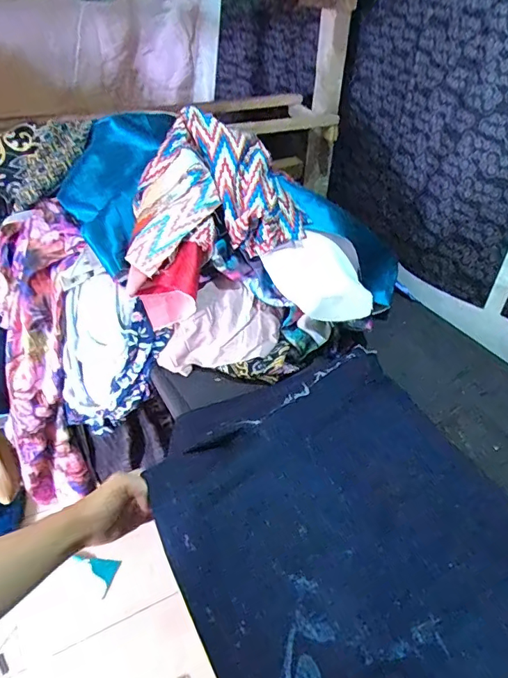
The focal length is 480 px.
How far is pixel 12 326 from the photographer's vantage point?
716 millimetres

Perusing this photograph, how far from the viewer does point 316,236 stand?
698mm

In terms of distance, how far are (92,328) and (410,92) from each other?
78.5 cm

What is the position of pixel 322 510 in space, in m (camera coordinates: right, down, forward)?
(0.068, 0.169, 0.472)

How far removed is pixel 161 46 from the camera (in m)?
1.32

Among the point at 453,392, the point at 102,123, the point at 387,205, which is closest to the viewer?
the point at 453,392

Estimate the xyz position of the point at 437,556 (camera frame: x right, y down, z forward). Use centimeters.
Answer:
(17.6, 20.9, 45.9)

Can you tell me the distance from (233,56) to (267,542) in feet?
4.66

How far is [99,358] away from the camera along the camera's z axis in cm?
68.4

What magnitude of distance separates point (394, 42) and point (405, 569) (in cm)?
100.9

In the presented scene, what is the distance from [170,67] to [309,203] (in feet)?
2.99

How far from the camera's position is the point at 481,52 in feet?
2.57

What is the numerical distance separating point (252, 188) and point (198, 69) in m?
1.01

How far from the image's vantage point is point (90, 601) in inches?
49.96

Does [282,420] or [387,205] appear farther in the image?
[387,205]

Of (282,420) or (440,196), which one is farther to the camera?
(440,196)

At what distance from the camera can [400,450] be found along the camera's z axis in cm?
53.5

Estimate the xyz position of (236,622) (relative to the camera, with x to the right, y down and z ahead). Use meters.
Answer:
(-0.016, 0.258, 0.435)

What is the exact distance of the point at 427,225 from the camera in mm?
949

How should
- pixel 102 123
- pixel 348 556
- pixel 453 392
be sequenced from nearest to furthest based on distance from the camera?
pixel 348 556 → pixel 453 392 → pixel 102 123

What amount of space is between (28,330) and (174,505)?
38.4 cm

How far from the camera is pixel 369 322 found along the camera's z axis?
0.71m

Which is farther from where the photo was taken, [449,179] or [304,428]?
[449,179]
